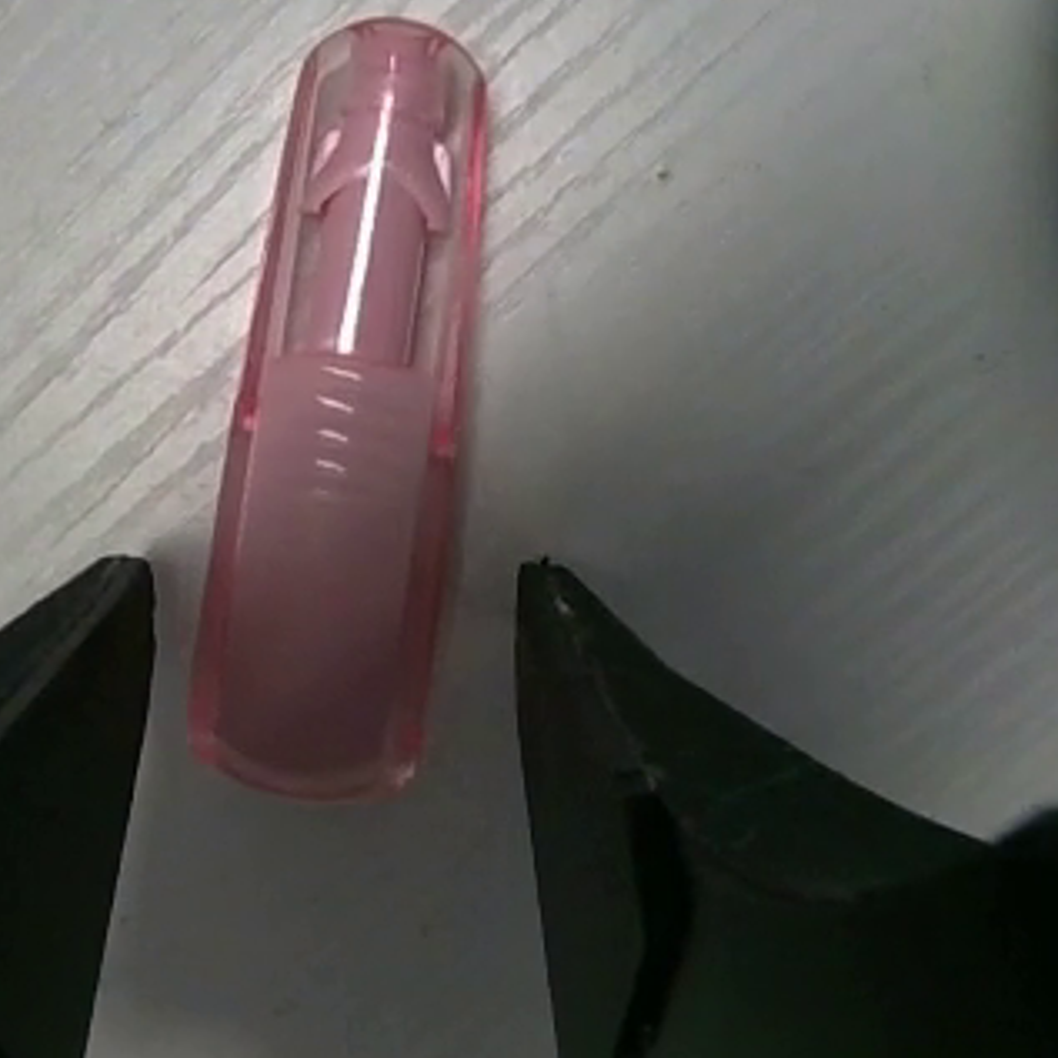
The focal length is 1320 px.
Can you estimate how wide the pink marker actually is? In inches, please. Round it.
My estimate is 1 inch.
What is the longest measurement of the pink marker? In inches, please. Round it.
Estimated 3 inches.
